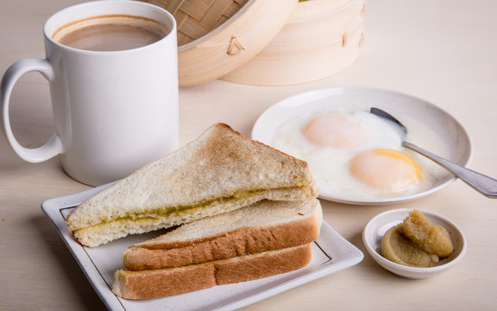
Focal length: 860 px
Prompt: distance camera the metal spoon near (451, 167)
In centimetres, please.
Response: The depth is 53 cm.

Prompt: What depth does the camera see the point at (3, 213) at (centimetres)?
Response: That's 53 cm.

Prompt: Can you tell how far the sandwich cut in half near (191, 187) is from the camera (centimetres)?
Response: Approximately 49 cm.

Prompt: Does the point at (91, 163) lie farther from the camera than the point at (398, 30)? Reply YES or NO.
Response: NO

